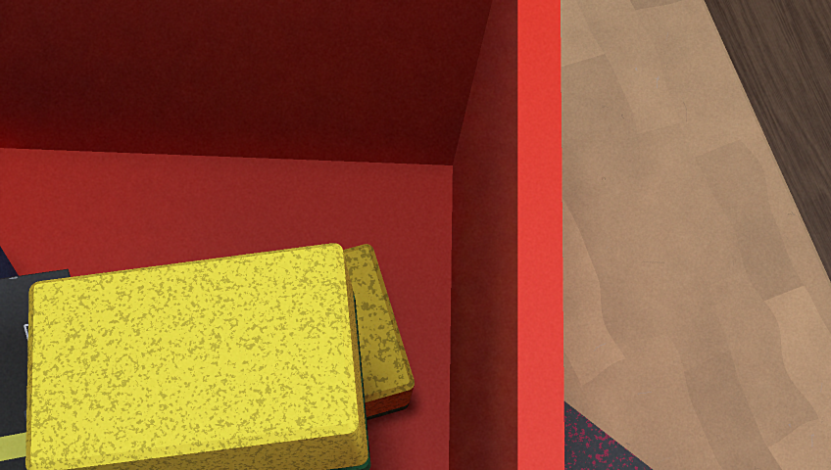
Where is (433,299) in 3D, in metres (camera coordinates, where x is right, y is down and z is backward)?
(0.007, 0.025, -0.633)

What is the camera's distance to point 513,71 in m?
0.437

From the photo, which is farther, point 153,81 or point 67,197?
point 67,197

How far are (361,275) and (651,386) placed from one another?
0.412ft

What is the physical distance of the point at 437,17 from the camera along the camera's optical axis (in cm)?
51.9

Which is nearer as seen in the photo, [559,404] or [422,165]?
[559,404]

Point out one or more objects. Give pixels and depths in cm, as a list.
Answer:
- sponge [199, 366]: 43.7 cm

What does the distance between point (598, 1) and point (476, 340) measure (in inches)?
8.52

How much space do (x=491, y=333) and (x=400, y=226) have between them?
174 millimetres

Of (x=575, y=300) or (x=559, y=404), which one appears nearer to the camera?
(x=559, y=404)

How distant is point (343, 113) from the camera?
599 mm

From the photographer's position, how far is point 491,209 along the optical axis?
1.593ft

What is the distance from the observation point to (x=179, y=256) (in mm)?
632

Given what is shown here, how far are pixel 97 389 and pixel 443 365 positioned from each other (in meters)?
0.212

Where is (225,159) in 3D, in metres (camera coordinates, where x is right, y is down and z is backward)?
(-0.075, -0.030, -0.645)

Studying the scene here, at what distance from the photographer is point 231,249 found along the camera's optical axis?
24.96 inches

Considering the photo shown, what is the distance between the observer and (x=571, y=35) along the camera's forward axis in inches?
26.53

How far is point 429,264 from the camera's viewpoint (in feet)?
2.090
